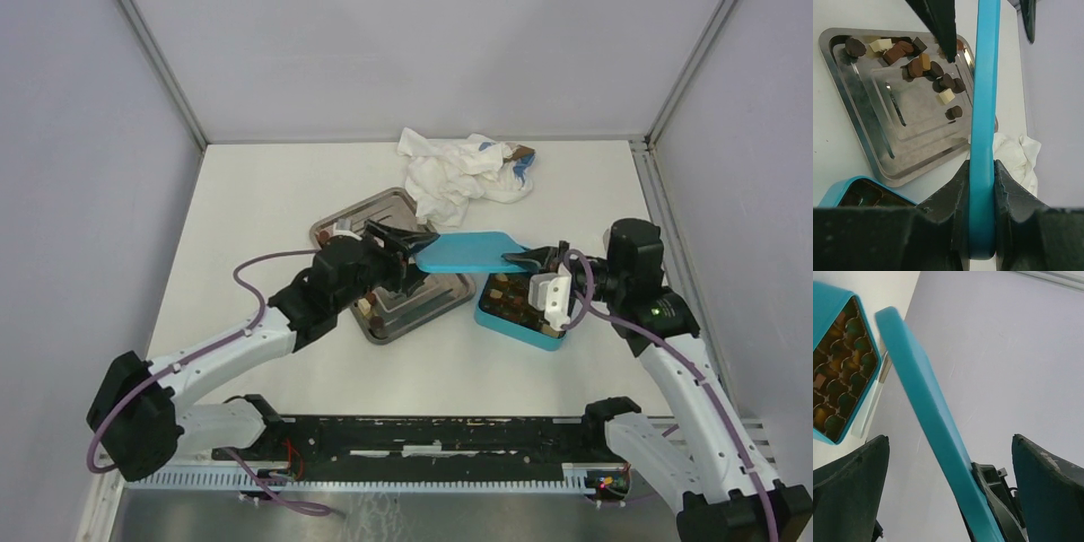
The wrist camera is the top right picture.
How much distance separates the camera from the tray seen at column 911, row 127?
A: 9 centimetres B: 16 centimetres C: 27 centimetres D: 45 centimetres
D
What's the range from the camera to the surface at column 1021, row 85?
A: 77 centimetres B: 126 centimetres
A
Guess how far the surface at column 840, row 40 is from the lens.
A: 27 centimetres B: 40 centimetres
B
Say how far the tray seen at column 911, row 127 is from the surface at column 912, row 243.
A: 80 centimetres B: 42 centimetres
B
Which lies at a shorter distance from the camera: the surface at column 1006, row 154 or the surface at column 912, row 243?
A: the surface at column 1006, row 154 B: the surface at column 912, row 243
B
Could you check which is nearer to the camera, the surface at column 974, row 47 or the surface at column 865, row 43?
A: the surface at column 974, row 47 B: the surface at column 865, row 43
B
From the camera, how far is the surface at column 952, row 140?
A: 51 centimetres B: 25 centimetres
A
